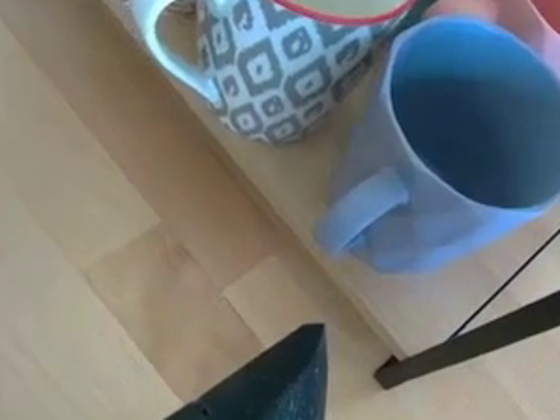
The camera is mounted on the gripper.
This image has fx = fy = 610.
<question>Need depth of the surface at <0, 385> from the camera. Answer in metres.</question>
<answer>Looks like 0.286m.</answer>
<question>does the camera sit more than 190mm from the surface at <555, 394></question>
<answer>yes</answer>
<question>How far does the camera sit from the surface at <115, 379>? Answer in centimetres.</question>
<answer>Approximately 29.6cm.</answer>
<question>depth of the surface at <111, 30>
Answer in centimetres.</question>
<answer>It's 37.6cm away.</answer>
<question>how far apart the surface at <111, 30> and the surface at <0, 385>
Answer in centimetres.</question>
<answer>It comes to 20.0cm.</answer>
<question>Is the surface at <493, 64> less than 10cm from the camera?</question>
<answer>no</answer>
